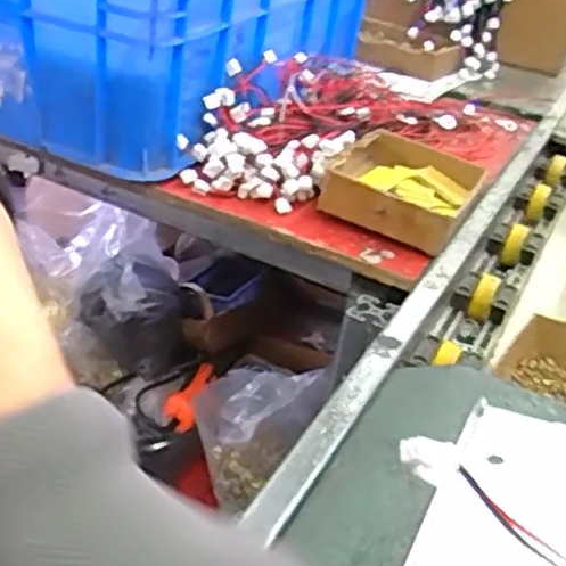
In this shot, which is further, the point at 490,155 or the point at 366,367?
the point at 490,155

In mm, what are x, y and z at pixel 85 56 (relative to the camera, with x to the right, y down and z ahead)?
(-195, -224, 777)

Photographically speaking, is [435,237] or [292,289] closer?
[435,237]

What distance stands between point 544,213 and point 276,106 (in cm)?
35.7

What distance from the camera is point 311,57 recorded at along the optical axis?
1.079 m

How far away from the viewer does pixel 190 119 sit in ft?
2.860

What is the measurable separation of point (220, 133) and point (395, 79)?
1.490 feet

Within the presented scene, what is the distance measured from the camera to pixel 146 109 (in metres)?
0.795

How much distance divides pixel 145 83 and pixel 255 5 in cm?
21.0

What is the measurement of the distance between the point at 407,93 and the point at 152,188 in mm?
528

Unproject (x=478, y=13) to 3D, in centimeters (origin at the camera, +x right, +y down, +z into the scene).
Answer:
(31.1, -43.0, 129.2)

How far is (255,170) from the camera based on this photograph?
825 millimetres

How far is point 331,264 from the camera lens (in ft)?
2.534

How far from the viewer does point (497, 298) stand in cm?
76.6

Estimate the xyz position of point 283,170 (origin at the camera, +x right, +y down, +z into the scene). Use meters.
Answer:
(-0.001, -0.116, 0.821)

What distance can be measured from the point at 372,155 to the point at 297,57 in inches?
8.87

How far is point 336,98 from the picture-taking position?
1.042 meters

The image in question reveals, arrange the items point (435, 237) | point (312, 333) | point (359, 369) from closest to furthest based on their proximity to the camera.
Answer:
point (359, 369) → point (435, 237) → point (312, 333)

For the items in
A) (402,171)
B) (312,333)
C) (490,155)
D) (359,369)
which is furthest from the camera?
(312,333)

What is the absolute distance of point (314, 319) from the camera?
4.017 feet

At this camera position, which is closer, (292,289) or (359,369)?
(359,369)

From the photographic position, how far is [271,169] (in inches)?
32.28

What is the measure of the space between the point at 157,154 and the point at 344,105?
290 mm
